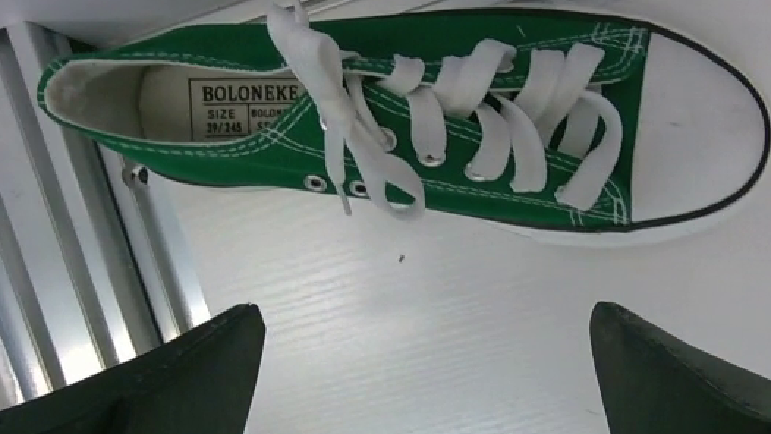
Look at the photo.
1. how big is the green shoe lengthwise
Measure in inches. Round it. Return JSON.
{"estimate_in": 10}
